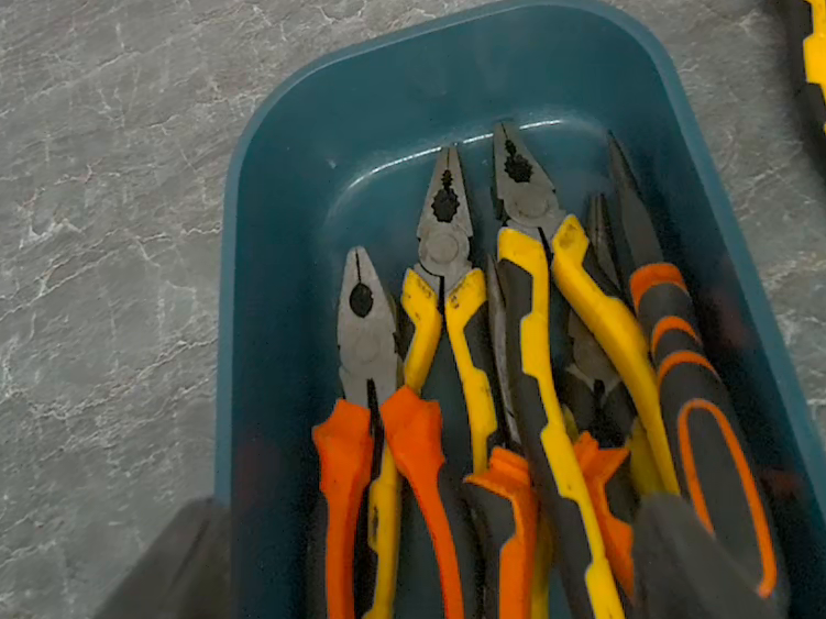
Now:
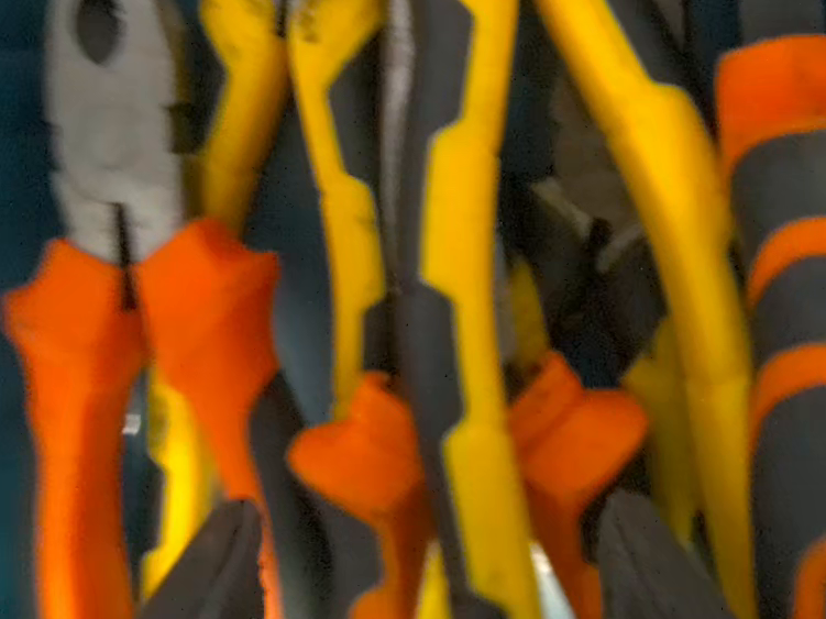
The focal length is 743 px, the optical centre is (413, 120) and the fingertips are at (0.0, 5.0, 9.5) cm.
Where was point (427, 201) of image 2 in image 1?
[521, 344]
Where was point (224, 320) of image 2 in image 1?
[422, 429]
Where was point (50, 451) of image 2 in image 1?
[331, 507]
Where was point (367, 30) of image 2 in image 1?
[480, 301]
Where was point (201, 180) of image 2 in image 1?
[404, 372]
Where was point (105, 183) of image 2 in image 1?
[363, 369]
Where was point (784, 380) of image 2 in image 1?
[665, 366]
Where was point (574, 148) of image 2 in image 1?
[581, 349]
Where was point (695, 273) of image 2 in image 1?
[634, 364]
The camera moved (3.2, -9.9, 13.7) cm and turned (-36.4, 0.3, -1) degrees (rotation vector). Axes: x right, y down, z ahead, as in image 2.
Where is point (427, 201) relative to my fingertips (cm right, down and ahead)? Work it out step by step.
In image 1: (521, 344)
Lens distortion: small
Corrected for the turn = (521, 344) rotated by (36.4, -0.3, 1) degrees = (519, -143)
Shift in y = -143 − 201 = -344 px
Pixels from centre = -143 − 120 = -263 px
Depth = (focal length × move down − pixels from centre × move ahead) / shift = (743 × (-9.9) − (-263) × 13.7) / (-344) = (-7355.7 − (-3603.1)) / (-344) = -3752.6 / (-344) = 10.9 cm
Right of the camera = (x − centre x) × depth / focal length = (427 − 413) × 10.9 / 743 = 0.2 cm
Down from the camera = (y − centre y) × depth / focal length = (201 − 120) × 10.9 / 743 = 1.2 cm
From the fingertips = (right, down, depth) − fingertips = (0.2, 1.2, 10.9) − (0.0, 5.0, 9.5) = (0.2, -3.8, 1.4) cm
Would the fingertips close on that exact spot? no
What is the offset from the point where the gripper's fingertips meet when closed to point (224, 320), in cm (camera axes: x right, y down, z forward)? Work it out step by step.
In image 1: (422, 429)
Lens distortion: small
Corrected for the turn = (422, 429) rotated by (36.4, -0.3, 1) degrees = (417, -63)
Shift in y = -63 − 320 = -383 px
Pixels from centre = -63 − 120 = -183 px
Depth = (focal length × move down − pixels from centre × move ahead) / shift = (743 × (-9.9) − (-183) × 13.7) / (-383) = (-7355.7 − (-2507.1)) / (-383) = -4848.6 / (-383) = 12.7 cm
Right of the camera ≈ -3.2 cm
Down from the camera ≈ 3.2 cm
From the fingertips = (right, down, depth) − fingertips = (-3.2, 3.2, 12.7) − (0.0, 5.0, 9.5) = (-3.2, -1.8, 3.2) cm
Would the fingertips close on that exact spot? no
